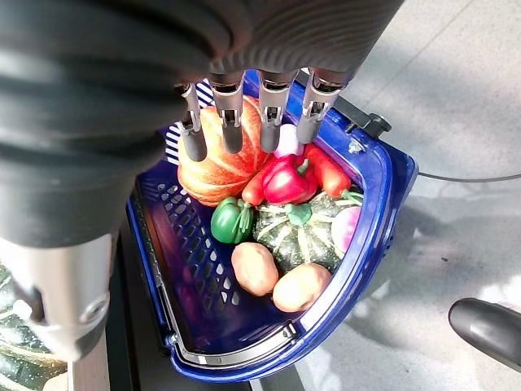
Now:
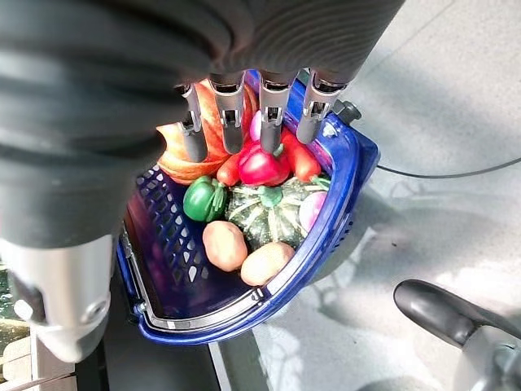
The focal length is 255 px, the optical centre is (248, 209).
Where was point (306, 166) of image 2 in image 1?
[334, 180]
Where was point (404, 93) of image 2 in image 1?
[439, 91]
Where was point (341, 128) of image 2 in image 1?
[369, 143]
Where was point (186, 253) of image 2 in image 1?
[215, 278]
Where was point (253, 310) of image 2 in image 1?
[286, 349]
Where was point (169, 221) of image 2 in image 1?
[198, 246]
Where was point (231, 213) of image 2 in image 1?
[259, 233]
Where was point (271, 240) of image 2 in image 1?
[303, 261]
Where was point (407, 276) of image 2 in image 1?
[463, 295]
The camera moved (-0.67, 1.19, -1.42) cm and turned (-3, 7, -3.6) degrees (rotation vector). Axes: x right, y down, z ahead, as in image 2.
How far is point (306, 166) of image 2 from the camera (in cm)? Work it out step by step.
Same point in image 1: (334, 180)
Lens distortion: small
Corrected for the turn = (334, 180) rotated by (3, -7, 3.6) degrees = (303, 172)
Parallax in y = 172 − 166 = 6 px, too small to triangulate
Depth ≈ 41.9 cm
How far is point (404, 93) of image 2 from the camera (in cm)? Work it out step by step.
Same point in image 1: (439, 91)
Lens distortion: small
Corrected for the turn = (439, 91) rotated by (3, -7, 3.6) degrees = (405, 95)
Parallax in y = 95 − 93 = 2 px, too small to triangulate
Depth ≈ 57.1 cm
